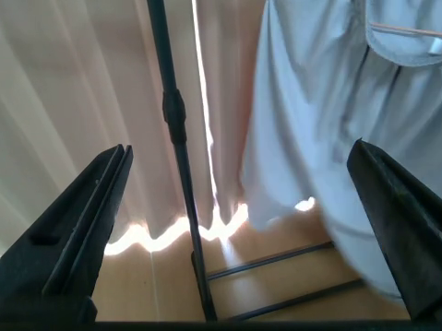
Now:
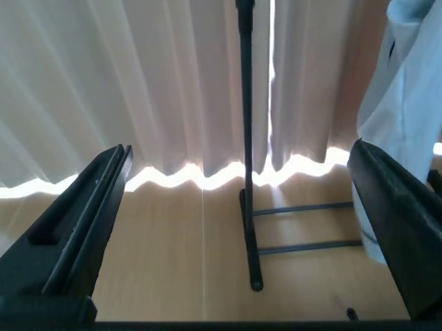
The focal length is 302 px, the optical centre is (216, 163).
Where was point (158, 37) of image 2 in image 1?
[80, 115]
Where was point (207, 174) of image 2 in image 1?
[153, 235]
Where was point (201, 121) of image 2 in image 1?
[140, 189]
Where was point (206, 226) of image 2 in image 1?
[159, 298]
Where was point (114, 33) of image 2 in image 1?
[27, 116]
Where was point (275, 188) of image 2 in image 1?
[225, 241]
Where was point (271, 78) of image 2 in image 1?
[210, 144]
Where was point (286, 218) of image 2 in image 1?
[241, 276]
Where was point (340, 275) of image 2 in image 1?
out of view
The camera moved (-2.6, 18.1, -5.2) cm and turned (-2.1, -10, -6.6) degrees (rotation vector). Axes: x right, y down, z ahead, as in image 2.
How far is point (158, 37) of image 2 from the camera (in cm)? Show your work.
Same point in image 1: (80, 115)
Lens distortion: small
Corrected for the turn = (80, 115) rotated by (2.1, 10, 6.6) degrees = (145, 95)
Shift in y = 95 - 37 = 58 px
Pixels from centre = 95 - 163 = -68 px
Depth = (focal length * move down - pixels from centre * move ahead) / shift = (302 * 18.1 - (-68) * (-5.2)) / 58 = (5466.2 - 353.6) / 58 = 5112.6 / 58 = 88.1 cm
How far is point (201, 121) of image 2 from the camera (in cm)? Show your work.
Same point in image 1: (140, 189)
Lens distortion: small
Corrected for the turn = (140, 189) rotated by (2.1, 10, 6.6) degrees = (192, 172)
Shift in y = 172 - 121 = 51 px
Pixels from centre = 172 - 163 = 9 px
Depth = (focal length * move down - pixels from centre * move ahead) / shift = (302 * 18.1 - 9 * (-5.2)) / 51 = (5466.2 - (-46.8)) / 51 = 5513 / 51 = 108.1 cm
